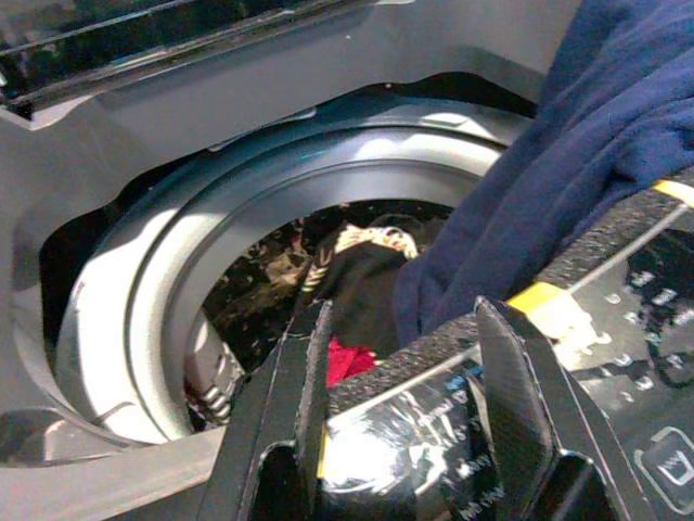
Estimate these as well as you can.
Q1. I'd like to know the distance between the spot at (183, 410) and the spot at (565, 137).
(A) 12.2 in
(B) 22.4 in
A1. A

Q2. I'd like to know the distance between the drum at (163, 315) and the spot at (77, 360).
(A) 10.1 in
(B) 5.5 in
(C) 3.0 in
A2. C

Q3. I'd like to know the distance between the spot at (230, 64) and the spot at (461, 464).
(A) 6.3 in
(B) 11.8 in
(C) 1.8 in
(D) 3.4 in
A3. B

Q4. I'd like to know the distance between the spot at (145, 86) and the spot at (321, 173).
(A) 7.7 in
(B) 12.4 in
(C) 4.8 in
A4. A

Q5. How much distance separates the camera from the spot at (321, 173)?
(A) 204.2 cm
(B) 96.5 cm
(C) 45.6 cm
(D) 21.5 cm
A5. C

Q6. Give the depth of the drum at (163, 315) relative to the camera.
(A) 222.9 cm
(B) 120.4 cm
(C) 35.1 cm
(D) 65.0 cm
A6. C

